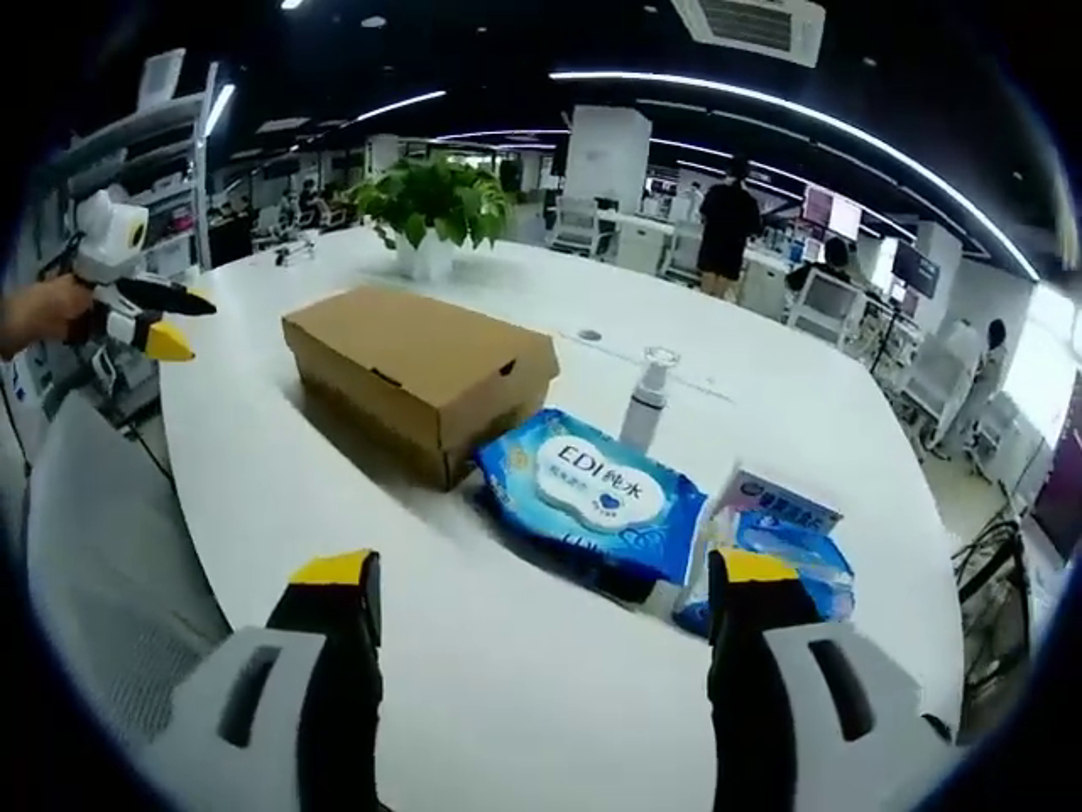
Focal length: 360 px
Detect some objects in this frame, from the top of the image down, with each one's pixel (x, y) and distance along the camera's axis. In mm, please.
1. green potted plant: [423, 212]; 642 mm
2. white office chair: [328, 219]; 4654 mm
3. white office chair: [577, 230]; 3198 mm
4. white office chair: [266, 232]; 4026 mm
5. white office chair: [680, 266]; 2879 mm
6. white office chair: [761, 290]; 2420 mm
7. white office chair: [827, 308]; 1792 mm
8. brown cardboard box: [431, 381]; 261 mm
9. blue tissue pack: [558, 479]; 268 mm
10. blue tissue pack: [820, 567]; 172 mm

